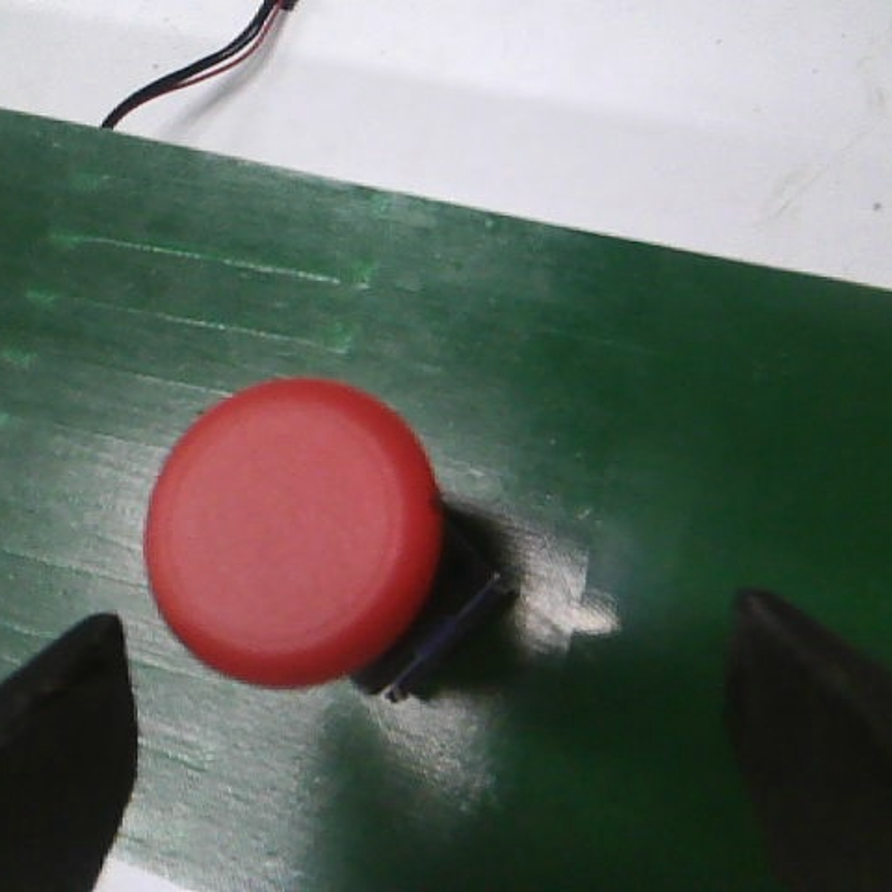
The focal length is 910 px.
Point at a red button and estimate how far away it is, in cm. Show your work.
Location: (296, 524)
Edge pixels: (293, 380), (293, 684)
Apparent size = 684 − 380 = 304 px
Real size ≈ 3.8 cm
Depth = focal length × real size / apparent size = 910 × 3.8 / 304 = 11.4 cm
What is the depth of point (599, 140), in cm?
27.7
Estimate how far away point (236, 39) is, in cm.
30.0
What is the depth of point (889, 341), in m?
0.177
